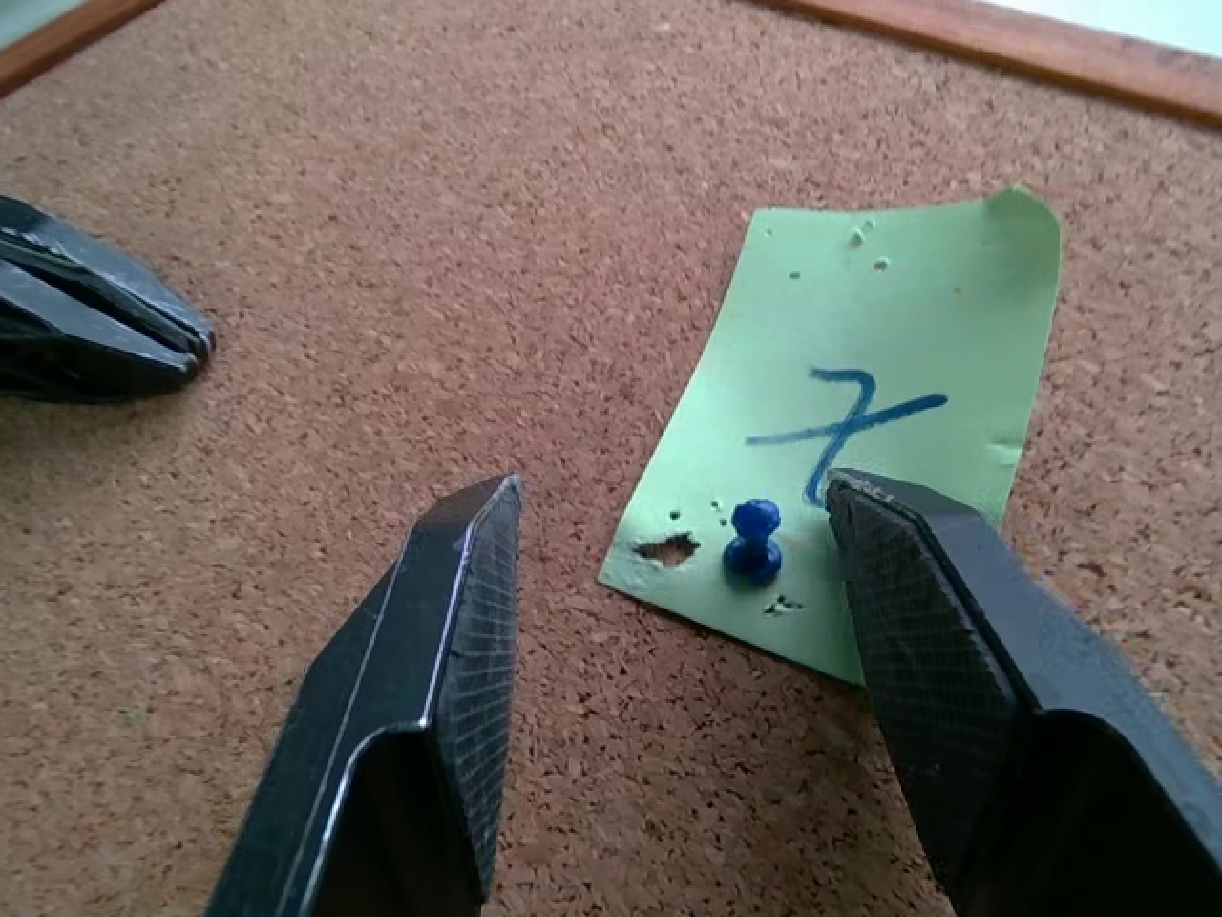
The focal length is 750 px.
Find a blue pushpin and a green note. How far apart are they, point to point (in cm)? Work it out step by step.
Blue pushpin: pixel (753, 554), depth ≈ 10.3 cm
Green note: pixel (875, 342), depth ≈ 12.2 cm
Difference across the image ≈ 4.0 cm
Depth difference = 12.2 - 10.3 = 1.9 cm
Straight-line distance = √(difference across the image² + depth difference²) = √(4.0² + 1.9²) = 4.4 cm
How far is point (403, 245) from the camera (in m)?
0.150
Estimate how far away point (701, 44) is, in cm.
17.2
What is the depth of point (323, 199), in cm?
16.1
